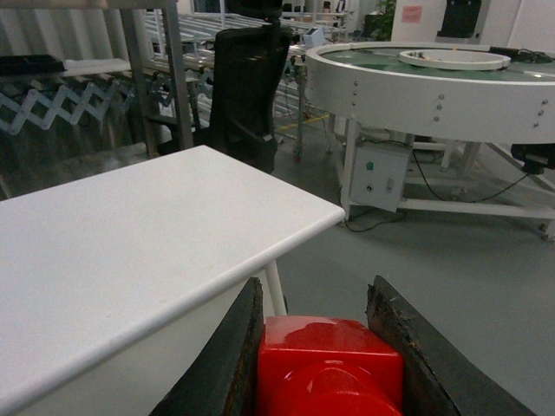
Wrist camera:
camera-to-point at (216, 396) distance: 61 mm
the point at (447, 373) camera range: 65 mm
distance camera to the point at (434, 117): 1477 mm
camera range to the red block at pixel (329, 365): 73 mm
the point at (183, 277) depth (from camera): 499 mm
